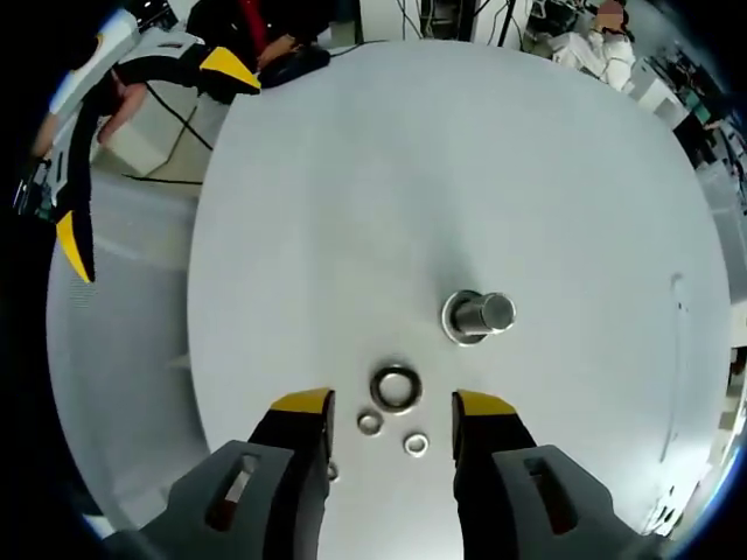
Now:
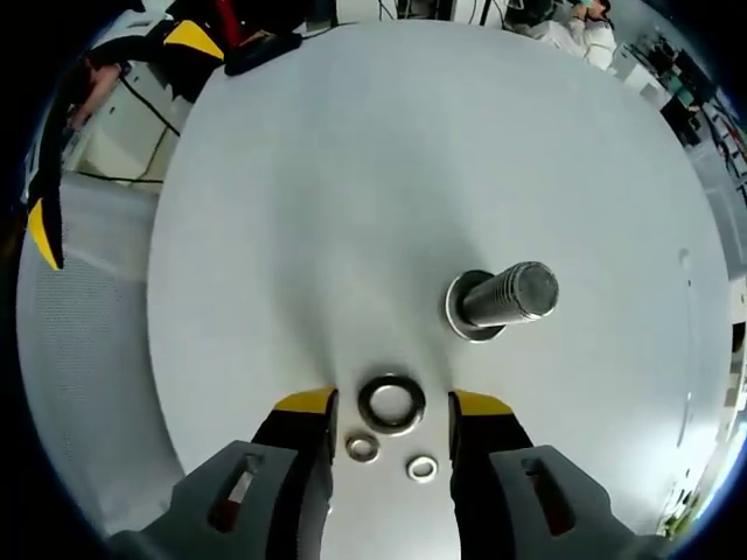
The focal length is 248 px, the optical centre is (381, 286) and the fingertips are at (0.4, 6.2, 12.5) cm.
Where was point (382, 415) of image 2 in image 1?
[388, 397]
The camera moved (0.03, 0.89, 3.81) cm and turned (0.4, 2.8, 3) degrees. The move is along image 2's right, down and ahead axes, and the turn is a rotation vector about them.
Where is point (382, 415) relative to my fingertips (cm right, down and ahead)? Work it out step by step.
In image 1: (388, 397)
Lens distortion: too large to triangulate
Estimated depth ≈ 12.0 cm
Right of the camera ≈ 0.0 cm
Down from the camera ≈ 6.9 cm
From the fingertips = (right, down, depth) - fingertips = (0.0, 6.9, 12.0) - (0.4, 6.2, 12.5) = (-0.4, 0.7, -0.5) cm
Between the fingers? yes
